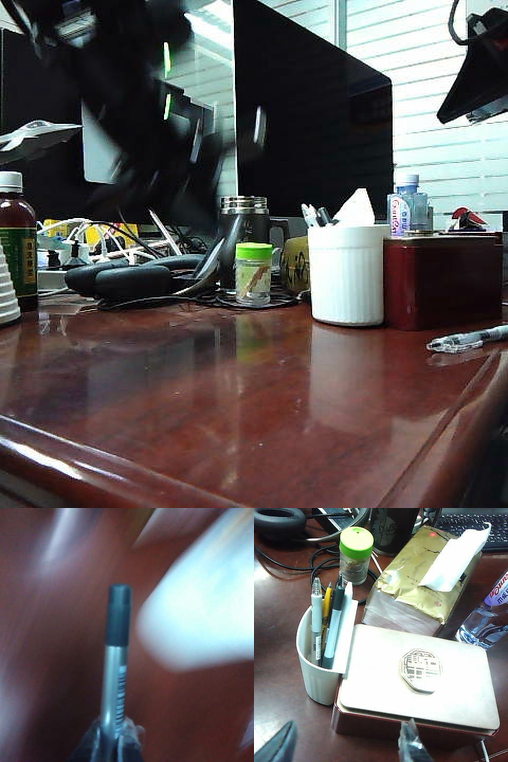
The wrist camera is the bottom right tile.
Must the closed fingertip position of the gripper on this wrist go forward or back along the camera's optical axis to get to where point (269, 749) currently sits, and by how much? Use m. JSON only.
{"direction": "back", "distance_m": 0.018}

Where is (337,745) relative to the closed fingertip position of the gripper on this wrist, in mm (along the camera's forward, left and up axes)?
(178, 36, -89)

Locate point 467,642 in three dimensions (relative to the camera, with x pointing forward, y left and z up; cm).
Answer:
(38.3, -13.4, -1.1)

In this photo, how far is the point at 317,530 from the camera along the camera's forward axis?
481mm

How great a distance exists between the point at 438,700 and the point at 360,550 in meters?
0.24

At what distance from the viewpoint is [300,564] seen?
41.8 centimetres

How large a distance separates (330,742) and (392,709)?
0.345 feet

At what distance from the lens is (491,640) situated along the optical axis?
360mm

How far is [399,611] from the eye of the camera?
314mm

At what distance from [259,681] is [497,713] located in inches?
10.55

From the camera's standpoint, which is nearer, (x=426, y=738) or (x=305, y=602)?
(x=426, y=738)

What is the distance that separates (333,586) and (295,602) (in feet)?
0.23

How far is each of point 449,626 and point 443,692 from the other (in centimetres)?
19.9

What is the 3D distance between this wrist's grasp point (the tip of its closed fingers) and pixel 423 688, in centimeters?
14.4

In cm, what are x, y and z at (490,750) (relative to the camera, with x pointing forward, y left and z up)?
(30.8, -13.7, -14.3)

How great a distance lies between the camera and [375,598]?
316 millimetres

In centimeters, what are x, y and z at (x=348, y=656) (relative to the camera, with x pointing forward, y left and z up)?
(22.6, 3.1, -2.0)

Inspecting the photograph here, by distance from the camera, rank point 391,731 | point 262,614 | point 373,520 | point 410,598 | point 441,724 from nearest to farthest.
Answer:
point 441,724, point 391,731, point 410,598, point 262,614, point 373,520

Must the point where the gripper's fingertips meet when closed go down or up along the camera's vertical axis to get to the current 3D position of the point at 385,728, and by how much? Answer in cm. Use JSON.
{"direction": "down", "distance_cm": 5.7}

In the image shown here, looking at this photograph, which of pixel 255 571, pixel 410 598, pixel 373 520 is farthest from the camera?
pixel 373 520

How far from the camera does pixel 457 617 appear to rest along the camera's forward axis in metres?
0.43

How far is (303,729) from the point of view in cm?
27.5

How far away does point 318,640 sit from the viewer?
0.853 feet

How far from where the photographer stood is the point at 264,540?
0.43 m

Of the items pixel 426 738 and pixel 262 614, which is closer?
pixel 426 738

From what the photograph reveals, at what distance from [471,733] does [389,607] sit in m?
0.17

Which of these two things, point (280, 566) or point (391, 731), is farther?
point (280, 566)
